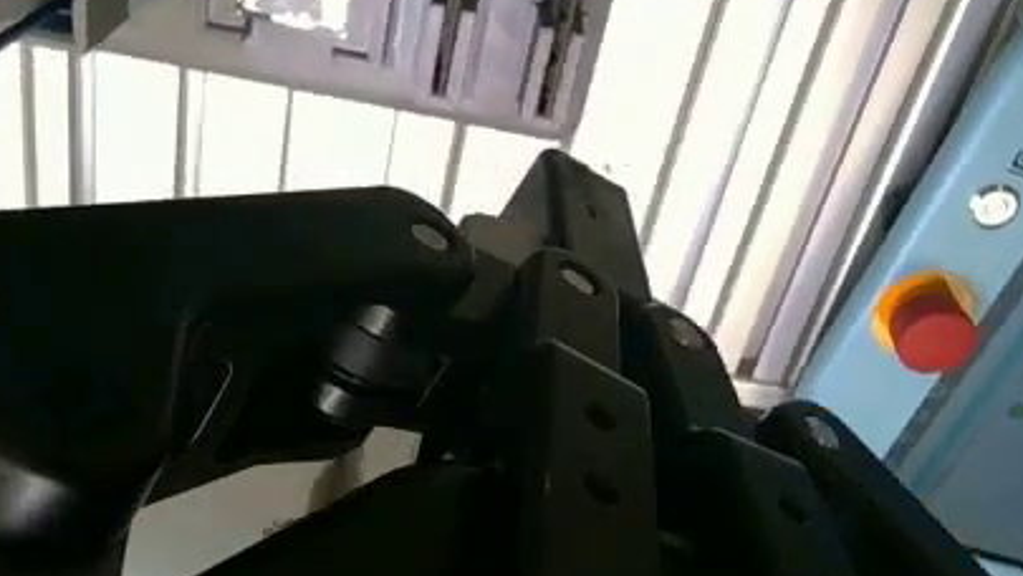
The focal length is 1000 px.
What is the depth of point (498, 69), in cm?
34.8
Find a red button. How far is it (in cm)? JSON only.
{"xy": [930, 327], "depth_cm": 35.2}
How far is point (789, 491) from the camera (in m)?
0.093
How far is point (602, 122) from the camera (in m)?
0.370
